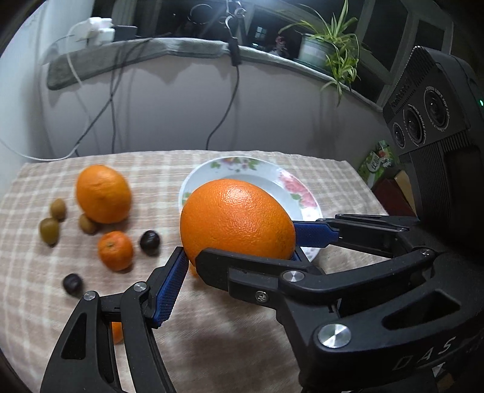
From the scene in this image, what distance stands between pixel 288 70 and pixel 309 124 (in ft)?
0.646

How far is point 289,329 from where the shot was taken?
0.050 meters

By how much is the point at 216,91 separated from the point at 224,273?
413mm

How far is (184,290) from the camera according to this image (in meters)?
0.158

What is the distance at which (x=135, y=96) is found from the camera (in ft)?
1.056

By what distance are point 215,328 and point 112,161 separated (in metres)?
0.280

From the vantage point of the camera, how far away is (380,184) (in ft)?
2.213

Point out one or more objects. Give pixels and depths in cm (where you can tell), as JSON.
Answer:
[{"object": "potted plant", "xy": [330, 45]}, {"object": "plate", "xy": [272, 175], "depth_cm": 27.3}, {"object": "small mandarin", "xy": [115, 250], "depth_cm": 13.8}, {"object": "checked tablecloth", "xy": [45, 302]}]

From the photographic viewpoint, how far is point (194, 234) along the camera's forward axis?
0.094m

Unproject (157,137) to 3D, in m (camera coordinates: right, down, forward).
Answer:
(-0.205, -0.159, 0.420)

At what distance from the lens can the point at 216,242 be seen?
0.289ft

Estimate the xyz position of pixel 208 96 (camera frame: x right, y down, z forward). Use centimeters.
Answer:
(-6.9, -24.3, 38.0)

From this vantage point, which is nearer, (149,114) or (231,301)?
(231,301)

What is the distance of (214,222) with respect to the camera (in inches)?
3.59

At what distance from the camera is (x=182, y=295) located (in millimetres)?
154

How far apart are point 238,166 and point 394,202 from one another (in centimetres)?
77.9

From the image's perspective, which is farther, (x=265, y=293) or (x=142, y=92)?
(x=142, y=92)

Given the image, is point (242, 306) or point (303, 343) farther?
point (242, 306)
